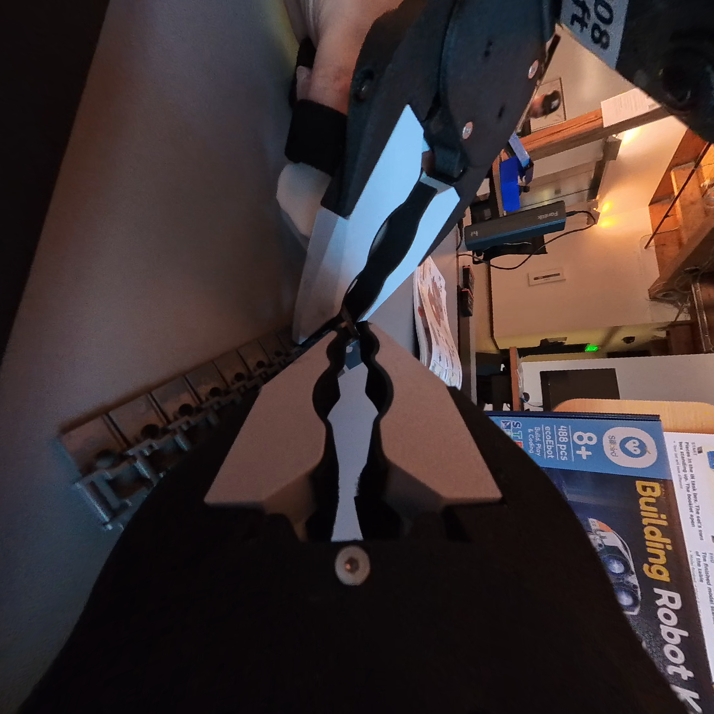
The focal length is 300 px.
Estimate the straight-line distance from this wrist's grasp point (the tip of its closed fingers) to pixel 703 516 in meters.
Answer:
0.539

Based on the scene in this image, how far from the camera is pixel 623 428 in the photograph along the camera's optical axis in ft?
1.099

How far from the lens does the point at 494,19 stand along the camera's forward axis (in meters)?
0.098

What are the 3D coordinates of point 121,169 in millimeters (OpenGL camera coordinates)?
(-74, 59, -94)

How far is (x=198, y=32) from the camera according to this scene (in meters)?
0.121

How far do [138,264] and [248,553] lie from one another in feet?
0.307

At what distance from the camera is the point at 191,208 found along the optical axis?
0.114 metres

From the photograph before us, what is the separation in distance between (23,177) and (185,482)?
0.252 feet

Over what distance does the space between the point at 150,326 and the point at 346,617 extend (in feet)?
0.323

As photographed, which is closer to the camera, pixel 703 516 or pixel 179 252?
pixel 179 252

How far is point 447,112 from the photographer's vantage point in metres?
0.109

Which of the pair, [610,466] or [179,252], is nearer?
[179,252]

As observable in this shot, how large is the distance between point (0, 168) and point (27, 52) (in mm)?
26

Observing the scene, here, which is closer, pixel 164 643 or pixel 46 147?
pixel 164 643

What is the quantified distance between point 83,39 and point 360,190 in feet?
0.267

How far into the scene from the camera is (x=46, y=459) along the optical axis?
2.98 inches

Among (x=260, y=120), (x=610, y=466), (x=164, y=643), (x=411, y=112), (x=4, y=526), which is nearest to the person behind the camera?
(x=164, y=643)

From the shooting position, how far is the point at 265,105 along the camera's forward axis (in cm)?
15.1

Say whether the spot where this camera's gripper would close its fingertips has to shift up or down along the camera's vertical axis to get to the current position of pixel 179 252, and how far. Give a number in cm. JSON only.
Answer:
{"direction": "up", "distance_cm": 2.5}

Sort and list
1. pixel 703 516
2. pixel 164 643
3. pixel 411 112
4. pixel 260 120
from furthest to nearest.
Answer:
pixel 703 516 → pixel 260 120 → pixel 411 112 → pixel 164 643

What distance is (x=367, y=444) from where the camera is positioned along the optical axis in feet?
0.721

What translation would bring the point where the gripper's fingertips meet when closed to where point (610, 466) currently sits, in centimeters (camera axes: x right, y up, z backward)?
(28.2, -13.4, -17.8)

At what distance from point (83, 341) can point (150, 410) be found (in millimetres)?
26

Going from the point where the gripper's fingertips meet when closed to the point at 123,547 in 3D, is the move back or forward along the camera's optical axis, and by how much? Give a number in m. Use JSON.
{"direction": "back", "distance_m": 0.097}

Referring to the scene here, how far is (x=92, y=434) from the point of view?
0.269 feet

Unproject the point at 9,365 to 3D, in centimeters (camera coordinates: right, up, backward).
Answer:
(-8.3, -0.2, -7.1)

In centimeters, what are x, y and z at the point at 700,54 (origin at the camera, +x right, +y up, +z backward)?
(8.9, 7.8, -7.8)
